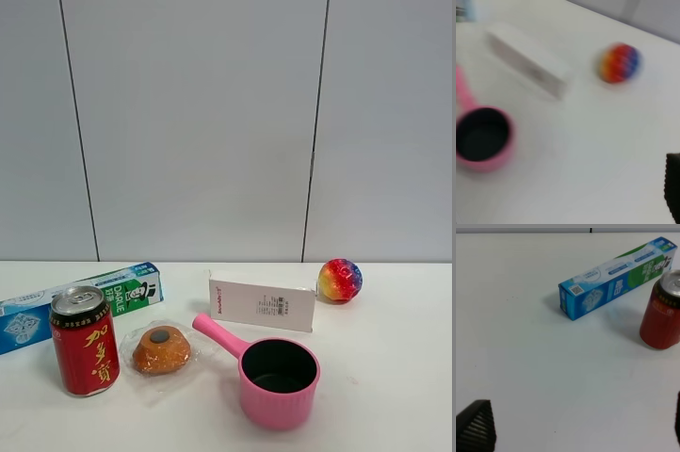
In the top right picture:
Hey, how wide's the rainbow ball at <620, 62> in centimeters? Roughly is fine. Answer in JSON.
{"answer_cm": 6}

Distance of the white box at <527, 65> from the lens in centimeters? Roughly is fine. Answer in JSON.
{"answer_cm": 46}

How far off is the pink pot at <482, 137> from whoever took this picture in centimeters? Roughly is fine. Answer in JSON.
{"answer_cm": 43}

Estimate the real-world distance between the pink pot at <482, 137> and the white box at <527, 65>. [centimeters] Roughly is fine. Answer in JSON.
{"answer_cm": 13}

